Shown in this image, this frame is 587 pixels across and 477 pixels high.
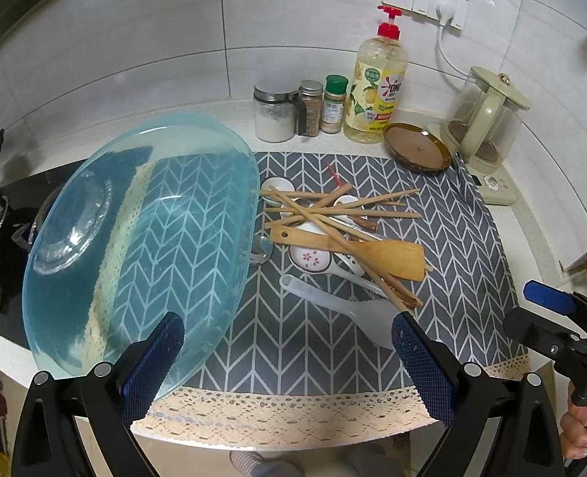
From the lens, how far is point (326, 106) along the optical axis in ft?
1.376

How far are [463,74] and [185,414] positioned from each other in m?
0.733

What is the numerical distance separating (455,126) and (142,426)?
2.305 feet

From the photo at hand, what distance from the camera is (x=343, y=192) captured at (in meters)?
0.336

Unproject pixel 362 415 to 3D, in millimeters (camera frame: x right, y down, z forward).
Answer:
(73, 183, 215)

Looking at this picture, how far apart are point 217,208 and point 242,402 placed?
0.831 feet

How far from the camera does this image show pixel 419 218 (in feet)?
1.192

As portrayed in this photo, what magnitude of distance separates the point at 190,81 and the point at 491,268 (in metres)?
0.628

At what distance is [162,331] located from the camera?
8.6 centimetres

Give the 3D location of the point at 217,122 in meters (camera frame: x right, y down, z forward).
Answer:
(-0.093, -0.143, 0.284)

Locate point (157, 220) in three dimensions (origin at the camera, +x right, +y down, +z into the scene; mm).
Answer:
(-194, -26, 332)

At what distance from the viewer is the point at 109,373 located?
0.190ft

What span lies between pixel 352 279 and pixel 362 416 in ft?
0.527

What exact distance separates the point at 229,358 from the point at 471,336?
1.004 ft

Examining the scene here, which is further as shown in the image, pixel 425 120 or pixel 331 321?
pixel 425 120

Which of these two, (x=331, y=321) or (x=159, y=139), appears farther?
(x=159, y=139)

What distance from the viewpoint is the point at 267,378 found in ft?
0.777

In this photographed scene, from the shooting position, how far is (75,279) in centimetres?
26.6

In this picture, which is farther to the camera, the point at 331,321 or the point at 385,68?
the point at 385,68

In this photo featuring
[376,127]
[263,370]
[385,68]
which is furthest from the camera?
[376,127]

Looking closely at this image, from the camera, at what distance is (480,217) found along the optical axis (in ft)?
1.195

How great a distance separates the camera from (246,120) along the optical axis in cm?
47.2

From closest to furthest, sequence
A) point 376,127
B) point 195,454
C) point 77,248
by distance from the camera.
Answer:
1. point 77,248
2. point 376,127
3. point 195,454
